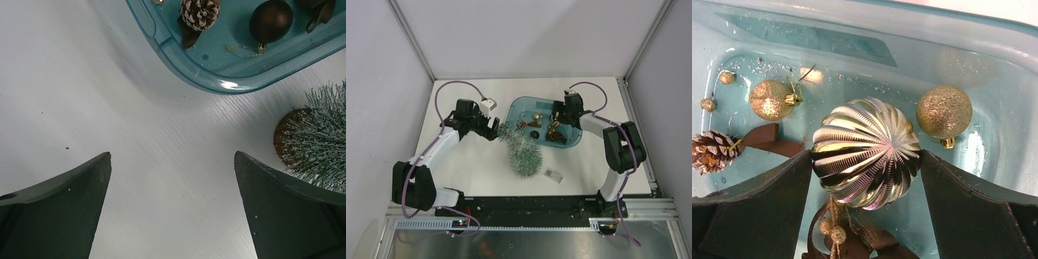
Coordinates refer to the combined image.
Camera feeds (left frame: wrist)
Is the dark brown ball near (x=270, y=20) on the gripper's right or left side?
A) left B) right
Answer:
B) right
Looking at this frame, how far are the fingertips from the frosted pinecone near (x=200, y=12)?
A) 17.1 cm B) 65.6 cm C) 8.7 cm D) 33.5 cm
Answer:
A) 17.1 cm
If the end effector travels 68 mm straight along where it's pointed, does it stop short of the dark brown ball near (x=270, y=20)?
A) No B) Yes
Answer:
B) Yes
